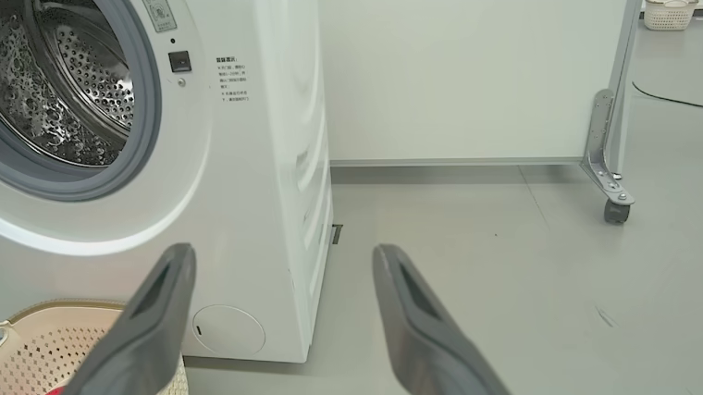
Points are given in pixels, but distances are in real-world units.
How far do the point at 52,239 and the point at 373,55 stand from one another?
2.560 feet

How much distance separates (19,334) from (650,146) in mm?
1575

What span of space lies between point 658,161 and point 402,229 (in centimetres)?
73.0

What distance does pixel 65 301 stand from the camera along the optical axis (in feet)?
2.029

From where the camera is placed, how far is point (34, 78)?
1.953 ft

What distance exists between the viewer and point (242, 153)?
51.0cm

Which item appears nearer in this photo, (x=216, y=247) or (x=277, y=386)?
(x=216, y=247)

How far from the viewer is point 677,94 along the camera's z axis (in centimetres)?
177.8

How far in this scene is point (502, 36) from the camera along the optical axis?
1062 millimetres

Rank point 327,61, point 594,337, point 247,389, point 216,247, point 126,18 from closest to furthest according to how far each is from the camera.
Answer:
point 126,18 → point 216,247 → point 247,389 → point 594,337 → point 327,61

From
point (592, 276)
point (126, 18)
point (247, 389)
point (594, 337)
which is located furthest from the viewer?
point (592, 276)

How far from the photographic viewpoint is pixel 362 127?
3.818ft

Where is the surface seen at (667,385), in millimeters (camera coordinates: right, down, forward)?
(435, 262, 680)

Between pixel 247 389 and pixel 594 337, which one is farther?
pixel 594 337

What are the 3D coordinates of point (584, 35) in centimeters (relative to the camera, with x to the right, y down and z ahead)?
(46.2, -32.6, 105.6)

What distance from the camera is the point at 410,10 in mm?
1042

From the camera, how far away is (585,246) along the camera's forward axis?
98.6 centimetres

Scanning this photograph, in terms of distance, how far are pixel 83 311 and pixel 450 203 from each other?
85.2 cm

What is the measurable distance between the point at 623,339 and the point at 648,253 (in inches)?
10.64

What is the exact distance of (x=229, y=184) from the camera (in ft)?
1.732

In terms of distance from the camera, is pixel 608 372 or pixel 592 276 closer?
pixel 608 372

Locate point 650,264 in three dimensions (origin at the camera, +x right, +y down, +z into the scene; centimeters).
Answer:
(54.5, 12.6, 93.2)

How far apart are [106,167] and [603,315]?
814 mm
